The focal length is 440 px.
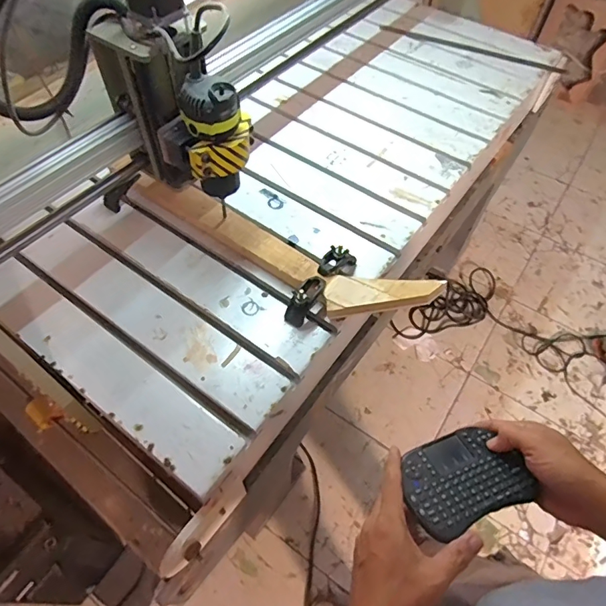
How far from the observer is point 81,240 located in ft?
2.577

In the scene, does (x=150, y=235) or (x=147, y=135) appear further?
(x=150, y=235)

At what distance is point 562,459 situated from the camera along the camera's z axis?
42.3 cm

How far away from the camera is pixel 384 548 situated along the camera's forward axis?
395mm

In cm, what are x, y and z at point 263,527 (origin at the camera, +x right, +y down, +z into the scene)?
(-11.1, 63.8, 124.7)

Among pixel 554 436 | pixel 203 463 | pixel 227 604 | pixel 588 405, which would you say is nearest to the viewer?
pixel 554 436

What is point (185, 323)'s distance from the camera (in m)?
0.702

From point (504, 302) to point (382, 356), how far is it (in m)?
0.548

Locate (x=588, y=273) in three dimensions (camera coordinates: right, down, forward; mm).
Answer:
(1152, -117, 1767)

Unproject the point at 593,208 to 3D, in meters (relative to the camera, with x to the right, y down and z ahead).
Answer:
(1.298, -0.423, 1.958)

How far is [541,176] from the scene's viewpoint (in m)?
2.058

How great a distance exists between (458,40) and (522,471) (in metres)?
1.174

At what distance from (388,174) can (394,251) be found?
0.211 metres

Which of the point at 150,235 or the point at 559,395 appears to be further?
the point at 559,395

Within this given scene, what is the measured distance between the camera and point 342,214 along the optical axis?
84.4 cm

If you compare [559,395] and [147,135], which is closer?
[147,135]

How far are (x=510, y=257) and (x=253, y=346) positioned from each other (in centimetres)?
149.6

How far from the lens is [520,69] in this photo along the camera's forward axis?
114.1cm

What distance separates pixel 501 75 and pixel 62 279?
3.727ft

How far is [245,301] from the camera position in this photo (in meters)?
0.725

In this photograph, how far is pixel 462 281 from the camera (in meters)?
1.717

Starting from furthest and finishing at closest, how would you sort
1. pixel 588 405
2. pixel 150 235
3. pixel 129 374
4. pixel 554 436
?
pixel 588 405 → pixel 150 235 → pixel 129 374 → pixel 554 436

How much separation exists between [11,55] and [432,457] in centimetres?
127.4
